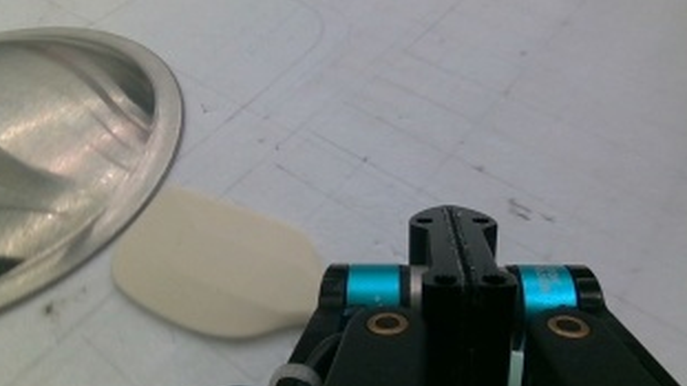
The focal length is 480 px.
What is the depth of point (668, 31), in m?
0.21
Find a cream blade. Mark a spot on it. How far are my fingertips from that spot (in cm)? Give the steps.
Where the fingertips would meet: pixel (443, 256), depth ≈ 11.4 cm
Cream blade: pixel (210, 274), depth ≈ 14.6 cm
Ahead = object depth - fingertip depth = 14.6 - 11.4 = 3.2 cm
Right of the fingertips ≈ -6.8 cm
Down from the fingertips ≈ 0.8 cm
Total distance = √(ahead² + right² + down²) = √(3.2² + (-6.8)² + 0.8²) = 7.6 cm
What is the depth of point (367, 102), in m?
0.19
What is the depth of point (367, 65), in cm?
20.2
